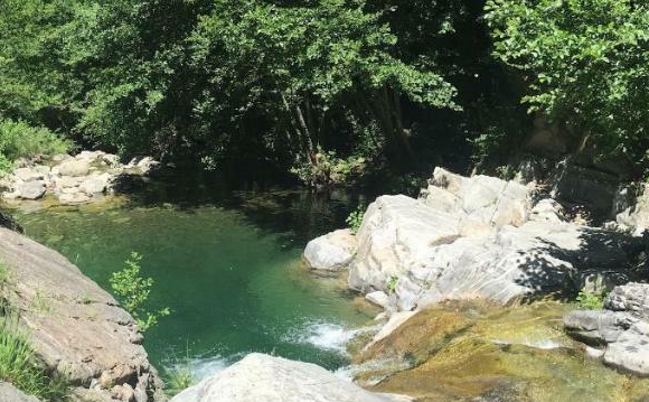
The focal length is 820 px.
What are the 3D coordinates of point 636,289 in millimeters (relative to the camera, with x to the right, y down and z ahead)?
(4923, 1375, 13244)

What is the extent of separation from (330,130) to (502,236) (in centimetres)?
1311

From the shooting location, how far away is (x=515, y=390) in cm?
1163

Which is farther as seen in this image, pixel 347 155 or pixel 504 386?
pixel 347 155

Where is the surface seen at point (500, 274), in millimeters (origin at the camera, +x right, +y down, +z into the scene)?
(3368, 1389, 15976)

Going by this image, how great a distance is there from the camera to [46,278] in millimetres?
14212

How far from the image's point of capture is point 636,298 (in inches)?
517

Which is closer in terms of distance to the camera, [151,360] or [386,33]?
[151,360]

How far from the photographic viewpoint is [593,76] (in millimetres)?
14654

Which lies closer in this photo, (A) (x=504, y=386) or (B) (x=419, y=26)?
(A) (x=504, y=386)

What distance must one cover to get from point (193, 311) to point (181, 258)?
14.0 feet

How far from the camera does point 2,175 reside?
1769cm

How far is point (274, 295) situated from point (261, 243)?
4.38m

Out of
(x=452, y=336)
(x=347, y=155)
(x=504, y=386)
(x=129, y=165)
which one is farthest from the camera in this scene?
(x=129, y=165)

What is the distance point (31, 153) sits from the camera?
3384 centimetres

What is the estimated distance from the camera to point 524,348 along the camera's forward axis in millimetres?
13083

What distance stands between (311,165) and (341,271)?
7.43m

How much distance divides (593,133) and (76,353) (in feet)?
38.9

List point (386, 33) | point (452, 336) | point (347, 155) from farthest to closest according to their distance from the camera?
point (347, 155), point (386, 33), point (452, 336)

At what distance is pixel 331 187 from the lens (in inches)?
1099

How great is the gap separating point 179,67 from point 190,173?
695 cm

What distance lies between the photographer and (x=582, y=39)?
14222 mm

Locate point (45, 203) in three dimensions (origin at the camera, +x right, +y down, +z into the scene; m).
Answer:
(-9.92, 0.05, 29.12)
